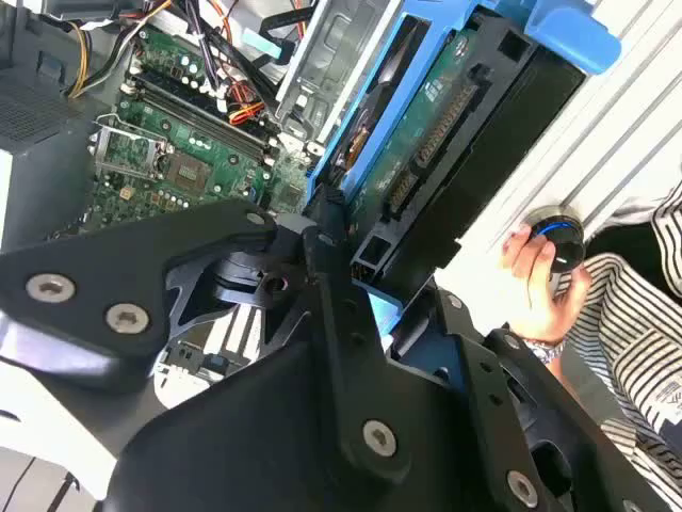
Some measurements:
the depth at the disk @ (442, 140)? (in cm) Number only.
10.3

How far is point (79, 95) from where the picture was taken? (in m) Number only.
0.422

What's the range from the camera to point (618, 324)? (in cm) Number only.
71.2

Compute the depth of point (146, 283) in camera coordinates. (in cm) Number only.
7.3

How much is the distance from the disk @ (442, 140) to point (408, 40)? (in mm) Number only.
59

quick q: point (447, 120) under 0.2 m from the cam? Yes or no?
yes

